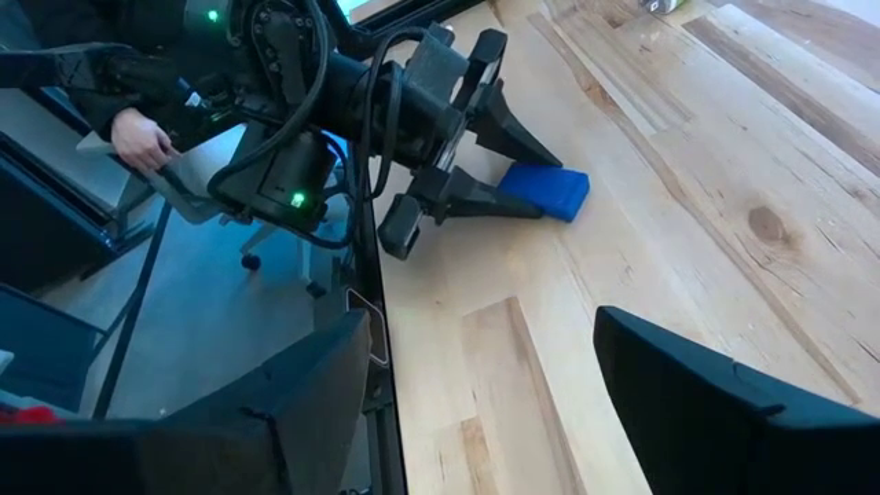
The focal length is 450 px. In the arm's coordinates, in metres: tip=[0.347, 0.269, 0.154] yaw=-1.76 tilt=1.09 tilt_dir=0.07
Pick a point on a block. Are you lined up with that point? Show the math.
Block: at (549, 190)
Going straight down, the gripper lands at: (607, 464)
Gap right in the picture ≈ -0.001 m
Gap up in the picture ≈ 0.182 m
Picture right, in the arm's axes = (cos(yaw), sin(yaw)) = (cos(-1.76), sin(-1.76)) = (-0.188, -0.982)
Picture up, in the arm's axes = (-sin(yaw), cos(yaw)) = (0.982, -0.188)
Move = gap right · picture right + gap up · picture up = -0.001 · (-0.188, -0.982) + 0.182 · (0.982, -0.188) = (0.179, -0.033) m
Target = tip + move = (0.347, 0.269) + (0.179, -0.033) = (0.526, 0.236) m
Length of the move = √(0.179² + (-0.033)²) = 0.182 m
Lined up (within 0.02 m)? 0.182 ≥ 0.02, so no
